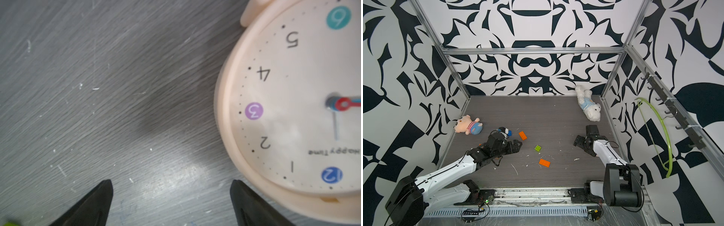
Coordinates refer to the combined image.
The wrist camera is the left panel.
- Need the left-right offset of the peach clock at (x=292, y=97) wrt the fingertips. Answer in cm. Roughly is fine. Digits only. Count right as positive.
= 7
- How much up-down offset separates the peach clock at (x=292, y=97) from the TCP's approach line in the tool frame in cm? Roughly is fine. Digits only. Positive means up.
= 6
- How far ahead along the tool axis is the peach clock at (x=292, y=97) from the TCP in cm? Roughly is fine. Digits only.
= 1
